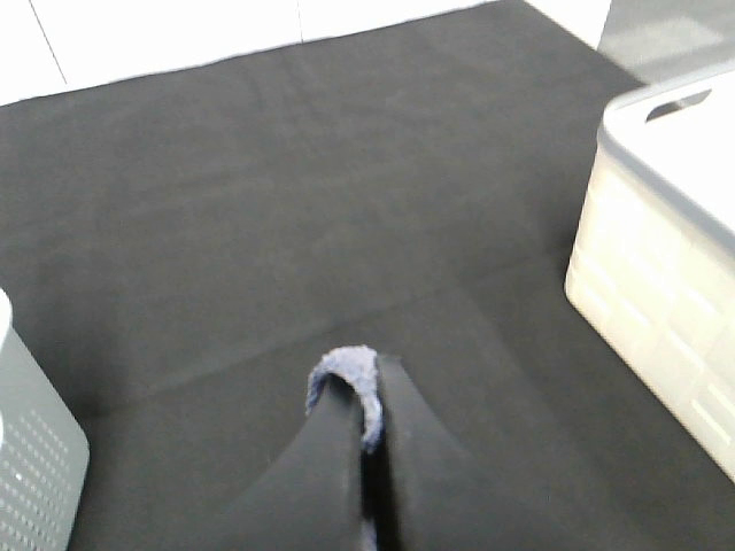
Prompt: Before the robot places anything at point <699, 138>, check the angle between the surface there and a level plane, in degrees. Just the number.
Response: 69

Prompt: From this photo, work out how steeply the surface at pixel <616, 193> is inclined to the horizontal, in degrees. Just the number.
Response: 89

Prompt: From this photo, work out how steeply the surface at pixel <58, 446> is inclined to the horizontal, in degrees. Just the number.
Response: 88

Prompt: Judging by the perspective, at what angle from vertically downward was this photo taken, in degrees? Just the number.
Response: 40

